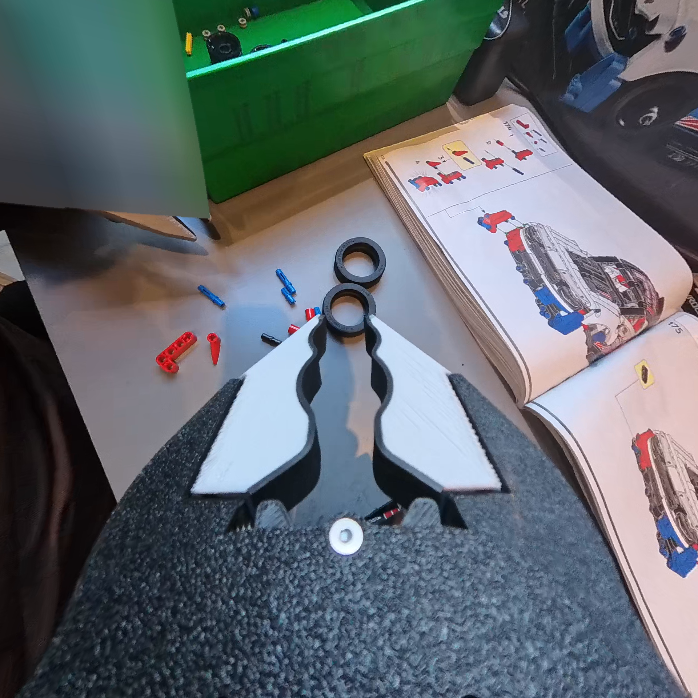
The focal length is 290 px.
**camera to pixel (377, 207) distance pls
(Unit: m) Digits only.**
0.271

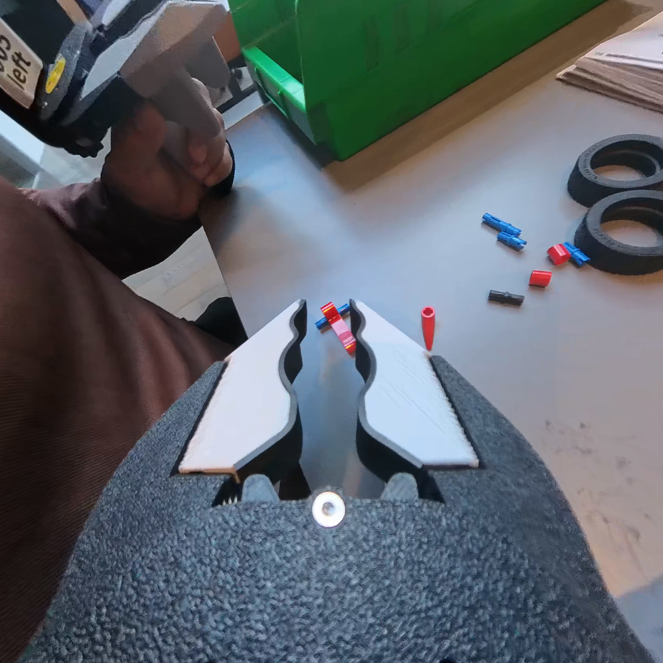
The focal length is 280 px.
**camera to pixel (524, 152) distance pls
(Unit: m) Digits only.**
0.188

